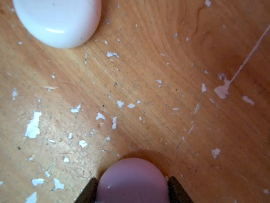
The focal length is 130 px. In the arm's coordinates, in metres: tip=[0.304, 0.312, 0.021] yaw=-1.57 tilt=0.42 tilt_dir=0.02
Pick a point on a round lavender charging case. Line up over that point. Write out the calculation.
Round lavender charging case: pixel (133, 194)
Where the gripper would land: (131, 184)
Error right in the image ≈ 0.001 m
Error up in the image ≈ 0.002 m
Image right, in the arm's axes = (cos(yaw), sin(yaw)) = (cos(-1.57), sin(-1.57)) = (0.001, -1.000)
Image up, in the arm's axes = (-sin(yaw), cos(yaw)) = (1.000, 0.001)
Move = error right × image right + error up × image up = 0.001 × (0.001, -1.000) + 0.002 × (1.000, 0.001) = (0.002, -0.001) m
Goal = tip + move = (0.304, 0.312) + (0.002, -0.001) = (0.306, 0.311) m
Distance to move = √(0.002² + (-0.001)²) = 0.002 m
Lined up already (within 0.02 m)? 0.002 < 0.02, so yes
